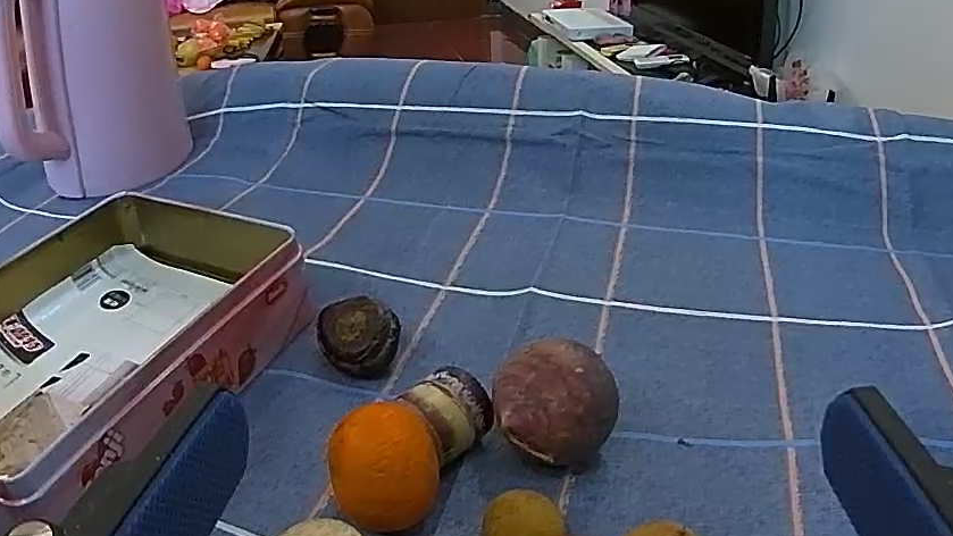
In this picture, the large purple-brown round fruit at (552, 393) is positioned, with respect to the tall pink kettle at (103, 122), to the right.
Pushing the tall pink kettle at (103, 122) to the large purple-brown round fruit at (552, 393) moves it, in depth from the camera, closer
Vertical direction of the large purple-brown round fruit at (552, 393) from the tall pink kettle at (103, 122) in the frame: down
